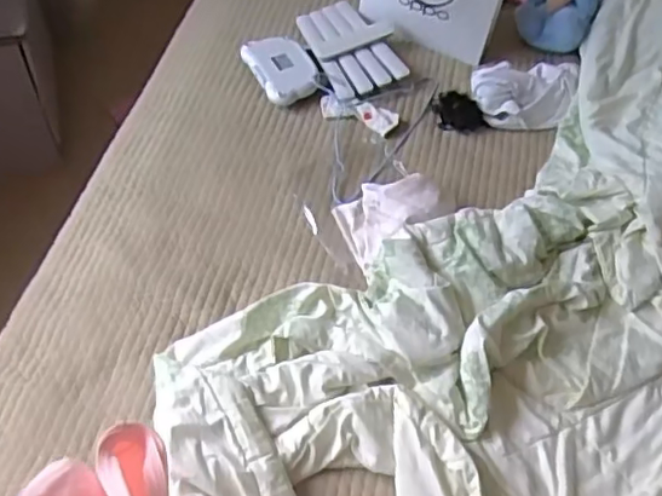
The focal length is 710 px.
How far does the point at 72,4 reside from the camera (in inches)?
75.12

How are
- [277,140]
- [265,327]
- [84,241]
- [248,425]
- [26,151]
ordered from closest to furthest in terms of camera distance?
[248,425] < [265,327] < [84,241] < [277,140] < [26,151]

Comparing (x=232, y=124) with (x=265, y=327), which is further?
(x=232, y=124)

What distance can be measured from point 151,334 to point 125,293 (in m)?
0.087

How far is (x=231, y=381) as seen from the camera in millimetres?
982

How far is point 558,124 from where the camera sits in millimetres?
1394

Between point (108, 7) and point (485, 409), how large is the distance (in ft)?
5.189

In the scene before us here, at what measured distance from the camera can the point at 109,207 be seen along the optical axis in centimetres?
120.3

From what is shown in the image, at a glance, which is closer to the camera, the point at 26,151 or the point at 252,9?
the point at 252,9

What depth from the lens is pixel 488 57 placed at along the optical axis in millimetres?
1541

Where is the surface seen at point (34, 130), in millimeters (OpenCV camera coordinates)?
(-738, -294, 1757)

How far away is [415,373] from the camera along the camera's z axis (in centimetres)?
100.6

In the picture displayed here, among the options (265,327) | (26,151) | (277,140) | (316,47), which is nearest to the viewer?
(265,327)

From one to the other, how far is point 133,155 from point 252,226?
0.270 metres

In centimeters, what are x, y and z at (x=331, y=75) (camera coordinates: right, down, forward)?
(0.0, -34.3, 141.3)

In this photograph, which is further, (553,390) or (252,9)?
(252,9)

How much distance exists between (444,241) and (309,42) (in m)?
0.570

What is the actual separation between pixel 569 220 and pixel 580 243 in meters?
0.042

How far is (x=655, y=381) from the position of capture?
107.9 centimetres

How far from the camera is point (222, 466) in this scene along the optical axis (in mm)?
911

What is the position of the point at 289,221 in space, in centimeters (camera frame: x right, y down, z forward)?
(-7.0, -4.4, 121.1)

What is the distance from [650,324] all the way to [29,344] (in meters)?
0.958

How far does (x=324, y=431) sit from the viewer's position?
3.182 ft
